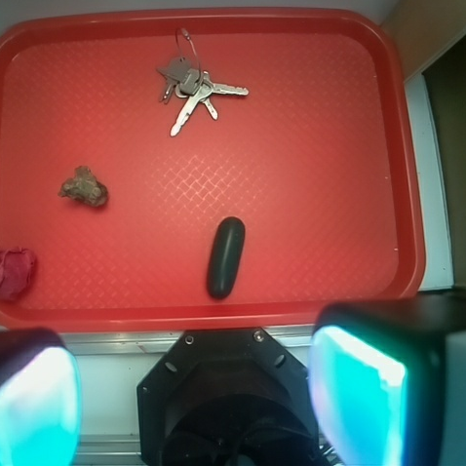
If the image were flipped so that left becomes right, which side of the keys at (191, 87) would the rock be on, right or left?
right
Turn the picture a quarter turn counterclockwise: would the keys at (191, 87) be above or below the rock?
above
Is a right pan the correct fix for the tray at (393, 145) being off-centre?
yes
